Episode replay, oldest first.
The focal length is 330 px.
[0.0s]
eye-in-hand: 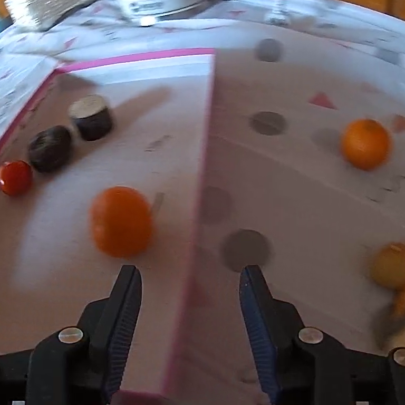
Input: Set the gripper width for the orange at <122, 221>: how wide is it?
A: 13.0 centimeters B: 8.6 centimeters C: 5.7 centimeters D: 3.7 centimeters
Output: D
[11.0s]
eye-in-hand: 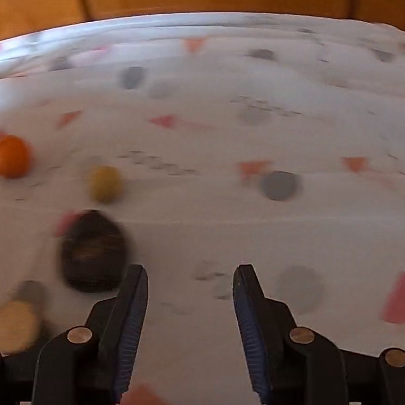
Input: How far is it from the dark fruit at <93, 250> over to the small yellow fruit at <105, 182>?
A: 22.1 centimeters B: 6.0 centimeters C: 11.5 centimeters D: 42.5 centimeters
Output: B
